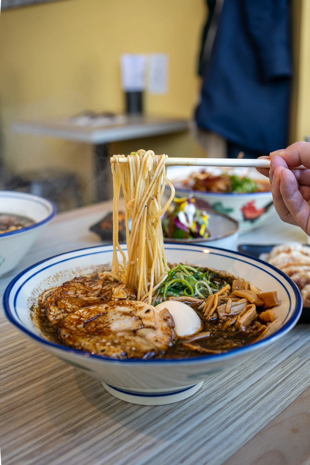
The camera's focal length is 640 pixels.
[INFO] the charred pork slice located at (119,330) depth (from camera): 46.4 cm
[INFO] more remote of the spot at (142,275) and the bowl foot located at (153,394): the spot at (142,275)
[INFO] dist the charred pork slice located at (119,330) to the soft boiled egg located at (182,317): 5.6 cm
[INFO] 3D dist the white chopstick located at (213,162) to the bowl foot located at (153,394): 19.0 cm
